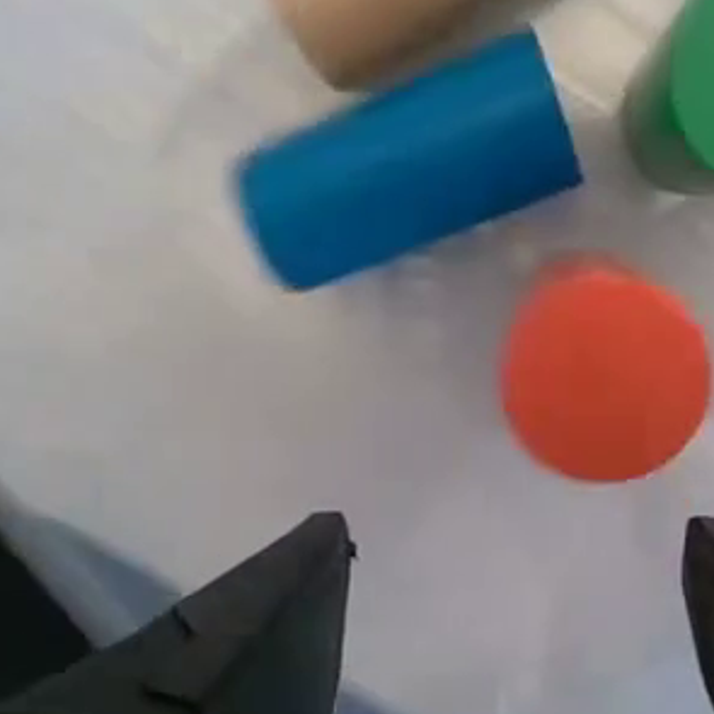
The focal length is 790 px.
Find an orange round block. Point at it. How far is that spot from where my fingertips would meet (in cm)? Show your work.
Where the fingertips would meet: pixel (526, 541), depth ≈ 10.9 cm
Orange round block: pixel (606, 373), depth ≈ 10.1 cm
Forward = object depth - fingertip depth = 10.1 - 10.9 = -0.8 cm
Right of the fingertips ≈ 1.0 cm
Down from the fingertips ≈ -2.3 cm
Straight-line distance = √(forward² + right² + down²) = √((-0.8)² + 1.0² + (-2.3)²) = 2.6 cm
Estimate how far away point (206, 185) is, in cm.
17.5
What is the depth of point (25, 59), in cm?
17.3
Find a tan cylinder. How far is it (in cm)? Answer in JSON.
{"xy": [369, 22], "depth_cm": 13.3}
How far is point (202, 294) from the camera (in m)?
0.18
